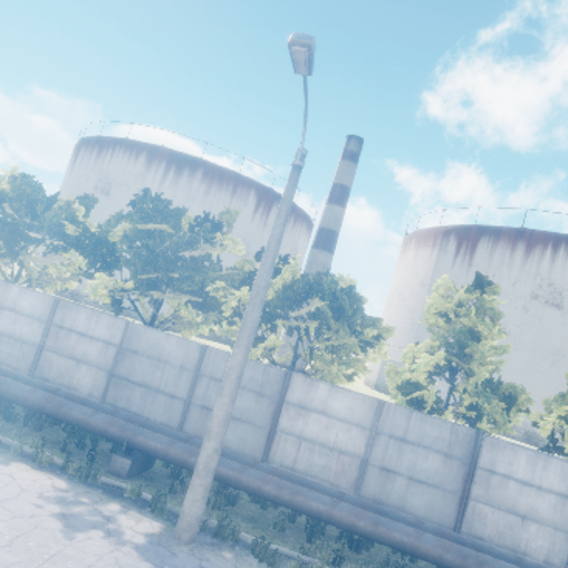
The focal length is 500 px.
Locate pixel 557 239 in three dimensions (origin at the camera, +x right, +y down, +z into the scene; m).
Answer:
(40.46, -6.58, 73.15)

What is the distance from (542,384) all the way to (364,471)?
65591 mm

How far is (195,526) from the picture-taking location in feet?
34.4

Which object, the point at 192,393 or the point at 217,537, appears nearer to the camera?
the point at 217,537

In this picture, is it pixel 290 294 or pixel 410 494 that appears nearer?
pixel 410 494

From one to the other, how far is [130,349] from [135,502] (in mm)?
5899

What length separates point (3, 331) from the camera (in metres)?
17.7

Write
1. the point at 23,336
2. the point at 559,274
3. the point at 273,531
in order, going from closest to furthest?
the point at 273,531, the point at 23,336, the point at 559,274

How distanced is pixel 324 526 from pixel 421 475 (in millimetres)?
3318

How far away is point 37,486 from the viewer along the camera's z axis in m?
11.0

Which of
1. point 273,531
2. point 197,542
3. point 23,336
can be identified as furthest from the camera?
point 23,336

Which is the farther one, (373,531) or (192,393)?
(192,393)

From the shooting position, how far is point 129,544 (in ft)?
31.9

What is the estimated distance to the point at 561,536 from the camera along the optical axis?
1339cm

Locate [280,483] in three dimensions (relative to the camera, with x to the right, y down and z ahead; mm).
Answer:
(-74, 4940, 12254)

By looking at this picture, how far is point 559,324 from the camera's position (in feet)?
232

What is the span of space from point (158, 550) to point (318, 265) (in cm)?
6774

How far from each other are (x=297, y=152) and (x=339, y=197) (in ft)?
223

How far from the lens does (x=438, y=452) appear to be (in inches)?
566

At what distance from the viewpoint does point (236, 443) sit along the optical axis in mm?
15471

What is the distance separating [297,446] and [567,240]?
7151cm

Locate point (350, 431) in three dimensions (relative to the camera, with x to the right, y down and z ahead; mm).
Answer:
(2006, 4435, 14927)

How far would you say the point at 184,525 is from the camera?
10.4 m
